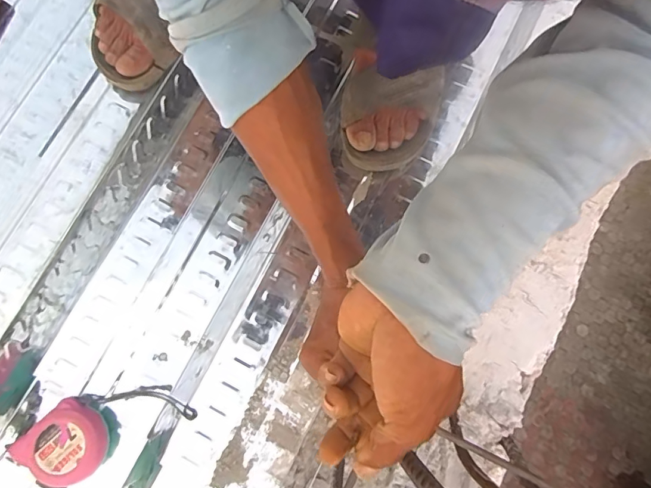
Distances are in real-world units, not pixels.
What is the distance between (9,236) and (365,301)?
1.352 ft

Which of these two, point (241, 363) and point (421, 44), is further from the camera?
point (241, 363)

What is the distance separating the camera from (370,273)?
0.863 feet

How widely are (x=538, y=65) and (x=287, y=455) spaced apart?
0.388 meters

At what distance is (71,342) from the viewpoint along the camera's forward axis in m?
0.475

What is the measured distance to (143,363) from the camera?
48.7 cm

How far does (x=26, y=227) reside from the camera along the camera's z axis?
451 mm

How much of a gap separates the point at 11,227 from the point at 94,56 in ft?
0.691

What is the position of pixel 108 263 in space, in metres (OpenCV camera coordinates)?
(-0.255, 0.023, 0.498)

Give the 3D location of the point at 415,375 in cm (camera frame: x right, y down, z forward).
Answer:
(4.6, 6.9, 23.7)

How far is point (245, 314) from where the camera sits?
1.527 ft

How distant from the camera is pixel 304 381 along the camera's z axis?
0.452 metres

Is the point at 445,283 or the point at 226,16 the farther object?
the point at 226,16

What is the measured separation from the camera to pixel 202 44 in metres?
0.301

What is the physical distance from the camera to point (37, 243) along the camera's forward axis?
1.463ft

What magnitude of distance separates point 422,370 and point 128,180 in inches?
16.04

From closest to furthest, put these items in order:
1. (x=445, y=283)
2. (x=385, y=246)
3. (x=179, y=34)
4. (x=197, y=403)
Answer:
(x=445, y=283)
(x=385, y=246)
(x=179, y=34)
(x=197, y=403)

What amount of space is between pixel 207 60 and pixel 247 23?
0.121ft

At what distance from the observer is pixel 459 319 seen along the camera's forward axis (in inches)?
9.43

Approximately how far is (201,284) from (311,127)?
0.832 ft

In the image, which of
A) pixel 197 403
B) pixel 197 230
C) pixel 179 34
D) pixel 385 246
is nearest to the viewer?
pixel 385 246

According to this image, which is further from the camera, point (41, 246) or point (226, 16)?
point (41, 246)

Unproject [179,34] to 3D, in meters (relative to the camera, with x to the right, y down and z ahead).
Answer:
(-0.102, -0.146, 0.303)
